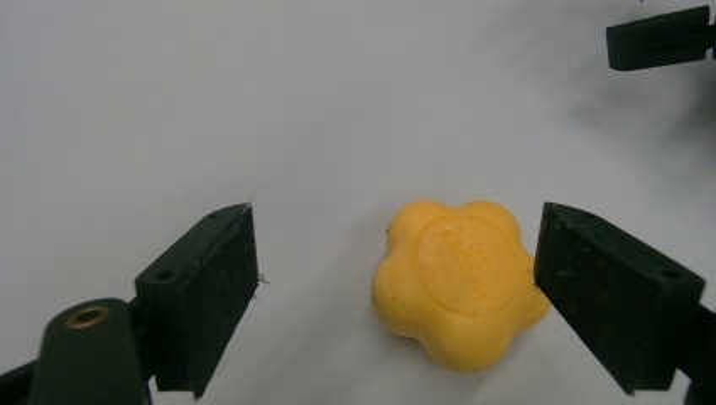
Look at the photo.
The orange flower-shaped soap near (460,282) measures 6.2 cm across.
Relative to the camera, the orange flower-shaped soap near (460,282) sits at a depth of 12.4 cm.
